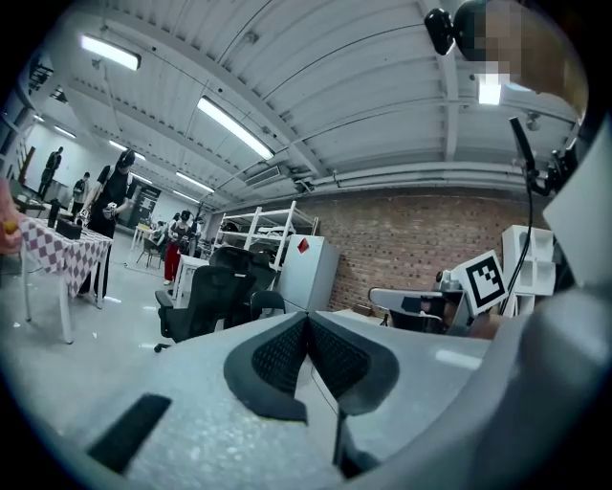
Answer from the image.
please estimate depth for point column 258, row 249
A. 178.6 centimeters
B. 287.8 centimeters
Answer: B
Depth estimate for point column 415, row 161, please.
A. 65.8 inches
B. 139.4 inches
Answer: A
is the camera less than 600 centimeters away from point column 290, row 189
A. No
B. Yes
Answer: B
